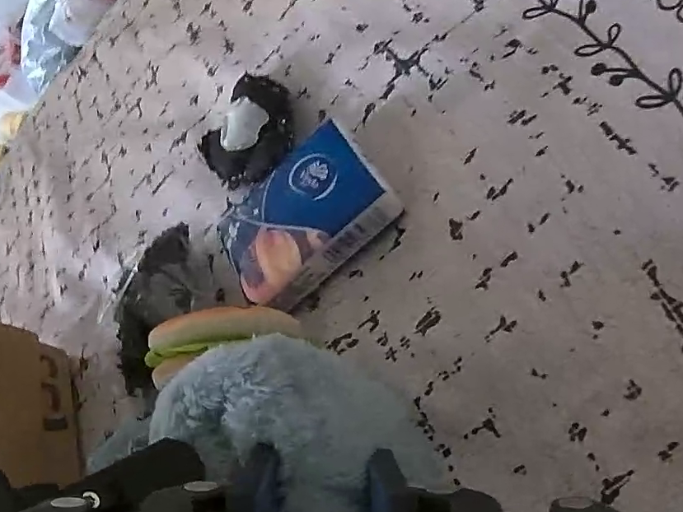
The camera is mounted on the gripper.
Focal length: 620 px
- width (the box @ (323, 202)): 0.07 meters
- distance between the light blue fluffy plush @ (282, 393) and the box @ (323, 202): 0.10 meters
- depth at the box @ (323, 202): 0.23 meters
